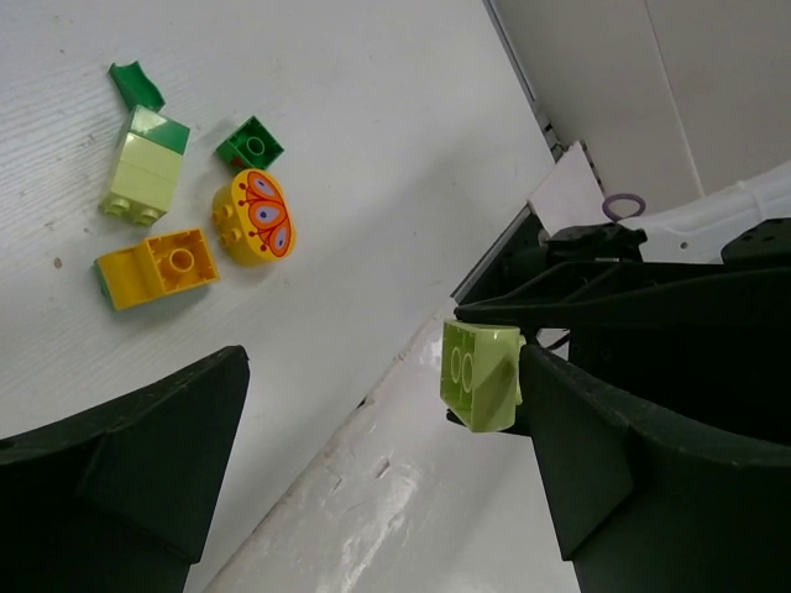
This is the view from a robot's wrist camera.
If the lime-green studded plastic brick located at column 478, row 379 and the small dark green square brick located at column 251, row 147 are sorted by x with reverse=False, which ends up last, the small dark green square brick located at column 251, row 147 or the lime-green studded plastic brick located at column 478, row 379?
the lime-green studded plastic brick
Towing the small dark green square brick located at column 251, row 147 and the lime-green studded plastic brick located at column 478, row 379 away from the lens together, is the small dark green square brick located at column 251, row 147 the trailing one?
no
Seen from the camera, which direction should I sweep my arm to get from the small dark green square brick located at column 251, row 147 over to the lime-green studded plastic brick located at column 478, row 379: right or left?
right
